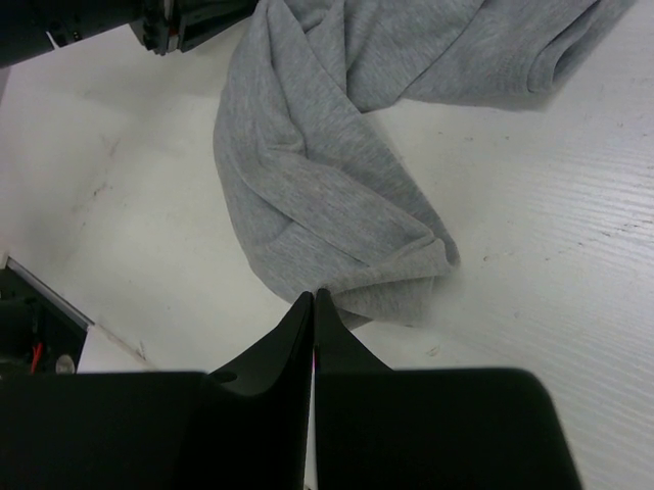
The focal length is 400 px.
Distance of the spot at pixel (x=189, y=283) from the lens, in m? roughly 0.329 metres
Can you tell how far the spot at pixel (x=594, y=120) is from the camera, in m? roughly 0.203 metres
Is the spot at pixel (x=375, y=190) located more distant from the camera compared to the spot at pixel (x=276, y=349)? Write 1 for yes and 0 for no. 1
